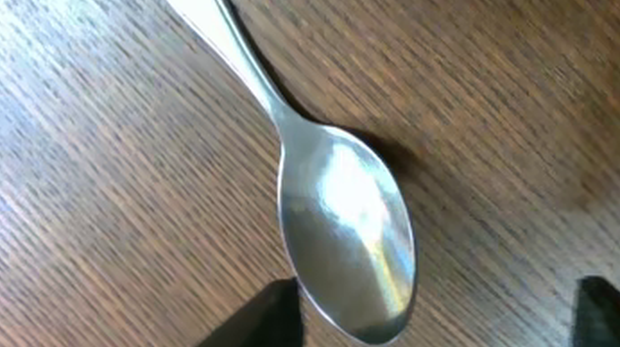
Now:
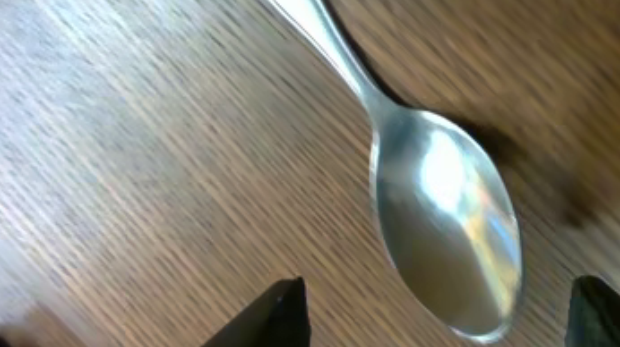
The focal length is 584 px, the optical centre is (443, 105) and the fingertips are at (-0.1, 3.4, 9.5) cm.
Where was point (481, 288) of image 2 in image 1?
[376, 297]
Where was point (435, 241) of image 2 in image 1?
[336, 251]
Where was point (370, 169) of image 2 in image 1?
[276, 180]
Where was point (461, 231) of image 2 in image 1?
[360, 242]
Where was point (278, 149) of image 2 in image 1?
[185, 158]
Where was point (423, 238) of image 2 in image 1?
[325, 248]
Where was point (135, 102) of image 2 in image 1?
[34, 109]
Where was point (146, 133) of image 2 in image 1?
[45, 140]
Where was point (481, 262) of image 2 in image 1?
[377, 272]
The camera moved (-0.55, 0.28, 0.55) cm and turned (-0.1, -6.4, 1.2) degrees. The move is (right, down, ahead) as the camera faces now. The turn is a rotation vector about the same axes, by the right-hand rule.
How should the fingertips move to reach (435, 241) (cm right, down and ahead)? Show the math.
In image 1: (336, 251)
Lens distortion: small
Corrected for the turn = (336, 251) rotated by (0.1, 6.4, -1.2) degrees = (405, 249)
Parallax in x = 405 - 435 = -30 px
Pixels from centre = 405 - 443 = -38 px
Depth = (focal length * move right - pixels from centre * move ahead) / parallax = (584 * (-0.55) - (-38) * 0.55) / (-30) = (-321.2 - (-20.9)) / (-30) = -300.3 / (-30) = 10.0 cm
Right of the camera = (x - centre x) * depth / focal length = (435 - 443) * 10.0 / 584 = -0.1 cm
Down from the camera = (y - centre y) * depth / focal length = (241 - 105) * 10.0 / 584 = 2.3 cm
From the fingertips = (right, down, depth) - fingertips = (-0.1, 2.3, 10.0) - (-0.1, 3.4, 9.5) = (0.0, -1.1, 0.5) cm
Is that point where the fingertips would close? maybe
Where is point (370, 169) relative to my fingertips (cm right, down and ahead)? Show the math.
In image 1: (276, 180)
Lens distortion: small
Corrected for the turn = (276, 180) rotated by (0.1, 6.4, -1.2) degrees = (346, 180)
Parallax in x = 346 - 370 = -24 px
Pixels from centre = 346 - 443 = -97 px
Depth = (focal length * move right - pixels from centre * move ahead) / parallax = (584 * (-0.55) - (-97) * 0.55) / (-24) = (-321.2 - (-53.35)) / (-24) = -267.85 / (-24) = 11.2 cm
Right of the camera = (x - centre x) * depth / focal length = (370 - 443) * 11.2 / 584 = -1.4 cm
Down from the camera = (y - centre y) * depth / focal length = (169 - 105) * 11.2 / 584 = 1.2 cm
From the fingertips = (right, down, depth) - fingertips = (-1.4, 1.2, 11.2) - (-0.1, 3.4, 9.5) = (-1.3, -2.2, 1.7) cm
Is that point where the fingertips would close? no
